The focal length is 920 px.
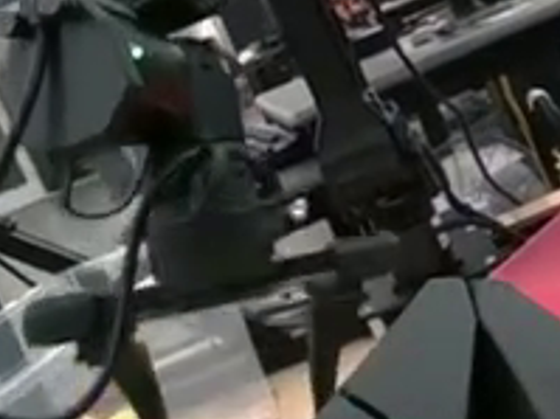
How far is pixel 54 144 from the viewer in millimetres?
402

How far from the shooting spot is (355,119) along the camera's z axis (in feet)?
2.245

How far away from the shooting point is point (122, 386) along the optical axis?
44.8cm

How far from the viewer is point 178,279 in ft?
1.480

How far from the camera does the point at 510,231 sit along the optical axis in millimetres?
789

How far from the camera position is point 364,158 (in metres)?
0.687

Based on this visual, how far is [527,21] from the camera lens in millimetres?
1205

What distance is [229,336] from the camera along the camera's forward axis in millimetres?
619

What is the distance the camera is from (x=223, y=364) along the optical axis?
0.615m

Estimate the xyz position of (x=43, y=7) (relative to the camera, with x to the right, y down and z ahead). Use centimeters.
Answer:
(-9.9, -8.6, 39.7)

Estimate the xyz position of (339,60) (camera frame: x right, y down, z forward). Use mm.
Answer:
(45, -111, 676)

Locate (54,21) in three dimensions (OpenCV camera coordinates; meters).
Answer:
(-0.094, -0.080, 0.397)
